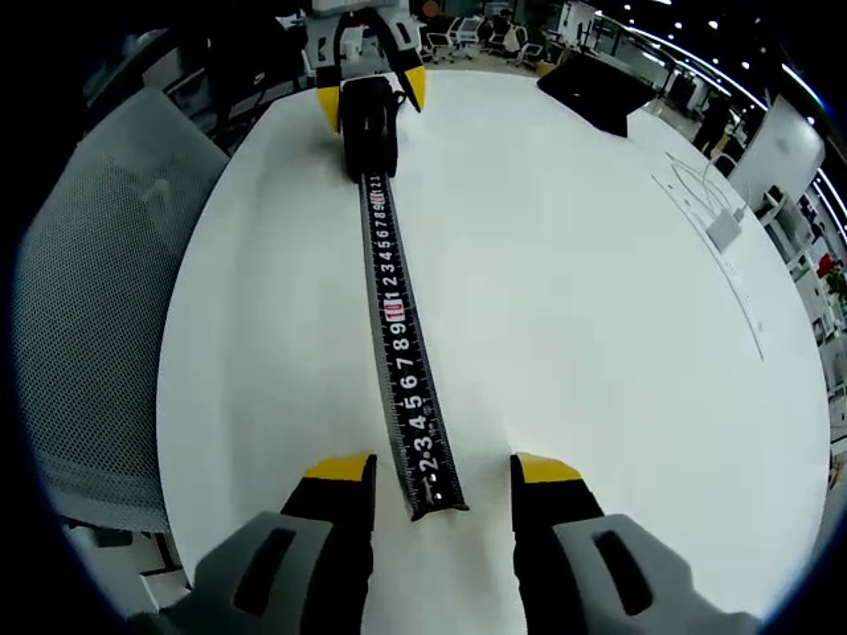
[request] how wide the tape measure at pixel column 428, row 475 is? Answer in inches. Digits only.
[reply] 1.0
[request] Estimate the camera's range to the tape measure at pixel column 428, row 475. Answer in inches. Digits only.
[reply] 4.4
